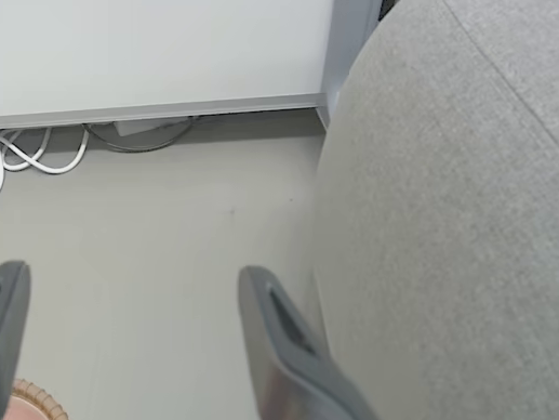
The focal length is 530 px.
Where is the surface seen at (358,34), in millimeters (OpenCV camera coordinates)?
(87, -206, 679)

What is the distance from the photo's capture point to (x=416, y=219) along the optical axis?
267mm

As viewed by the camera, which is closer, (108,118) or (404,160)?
(404,160)

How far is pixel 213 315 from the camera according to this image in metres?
0.551

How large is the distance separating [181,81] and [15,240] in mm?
292

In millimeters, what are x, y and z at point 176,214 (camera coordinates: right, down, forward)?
(-128, 5, 660)

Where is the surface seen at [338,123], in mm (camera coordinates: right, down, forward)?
(40, -61, 406)

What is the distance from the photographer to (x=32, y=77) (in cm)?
63.1

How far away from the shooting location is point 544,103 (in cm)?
23.8

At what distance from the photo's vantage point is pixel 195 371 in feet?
1.636

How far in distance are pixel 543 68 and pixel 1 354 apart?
0.245 meters

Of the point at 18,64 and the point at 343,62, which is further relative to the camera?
the point at 343,62

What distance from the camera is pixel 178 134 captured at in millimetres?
771

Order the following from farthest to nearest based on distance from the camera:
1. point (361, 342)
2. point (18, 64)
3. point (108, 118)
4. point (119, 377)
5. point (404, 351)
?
1. point (108, 118)
2. point (18, 64)
3. point (119, 377)
4. point (361, 342)
5. point (404, 351)

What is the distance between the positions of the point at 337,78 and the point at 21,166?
44.3 cm

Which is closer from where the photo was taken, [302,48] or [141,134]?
[302,48]

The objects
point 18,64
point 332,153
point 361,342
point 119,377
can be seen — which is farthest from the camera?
point 18,64

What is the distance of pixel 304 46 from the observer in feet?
2.236

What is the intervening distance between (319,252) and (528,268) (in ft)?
0.768

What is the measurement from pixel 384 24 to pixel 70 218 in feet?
1.436

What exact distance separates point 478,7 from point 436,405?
200 millimetres

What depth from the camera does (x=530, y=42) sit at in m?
0.266

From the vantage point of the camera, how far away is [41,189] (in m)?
0.672
